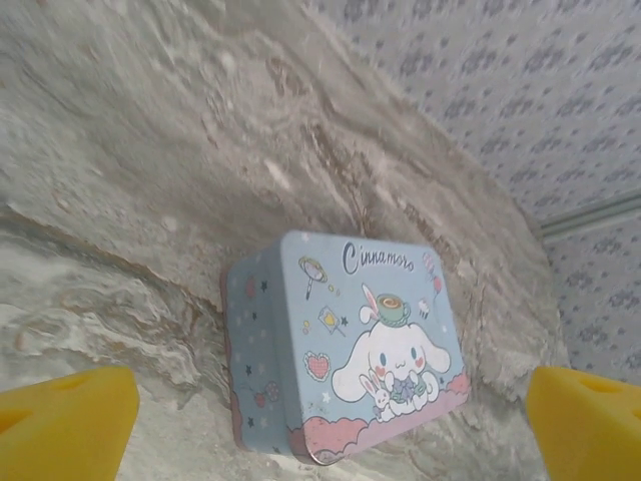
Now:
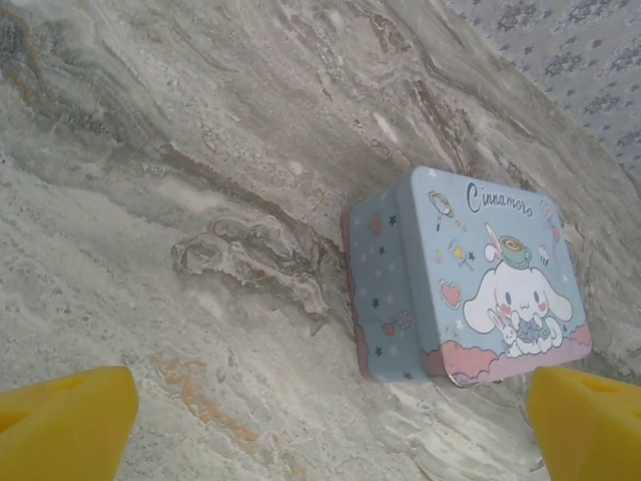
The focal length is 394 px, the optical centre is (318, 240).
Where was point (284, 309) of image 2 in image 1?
[147, 383]
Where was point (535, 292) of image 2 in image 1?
[412, 348]
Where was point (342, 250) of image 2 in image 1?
[219, 309]
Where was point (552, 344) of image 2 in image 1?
[427, 399]
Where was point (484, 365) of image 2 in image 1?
[351, 436]
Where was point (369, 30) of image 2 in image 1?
[264, 73]
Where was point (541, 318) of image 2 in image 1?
[417, 374]
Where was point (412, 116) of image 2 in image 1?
[307, 162]
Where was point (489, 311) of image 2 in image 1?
[361, 376]
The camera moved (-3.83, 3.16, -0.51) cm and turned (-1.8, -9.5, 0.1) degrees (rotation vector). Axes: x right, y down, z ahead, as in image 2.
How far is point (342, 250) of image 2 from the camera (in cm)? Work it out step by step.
In image 1: (219, 309)
Lens distortion: small
Without the rotation = (219, 309) rotated by (1.8, 9.5, -0.1) degrees = (287, 295)
Shift in x = 287 - 342 = -55 px
Pixels from centre = 287 - 318 = -31 px
Depth = (focal length × move right - pixels from centre × move ahead) / shift = (394 × (-3.83) - (-31) × (-0.51)) / (-55) = (-1509.02 - 15.81) / (-55) = -1524.83 / (-55) = 27.7 cm
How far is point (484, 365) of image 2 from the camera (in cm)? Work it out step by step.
In image 1: (351, 436)
Lens distortion: small
Without the rotation = (351, 436) rotated by (1.8, 9.5, -0.1) degrees = (418, 426)
Shift in x = 418 - 484 = -66 px
Pixels from centre = 418 - 318 = 100 px
Depth = (focal length × move right - pixels from centre × move ahead) / shift = (394 × (-3.83) - 100 × (-0.51)) / (-66) = (-1509.02 - (-51)) / (-66) = -1458.02 / (-66) = 22.1 cm
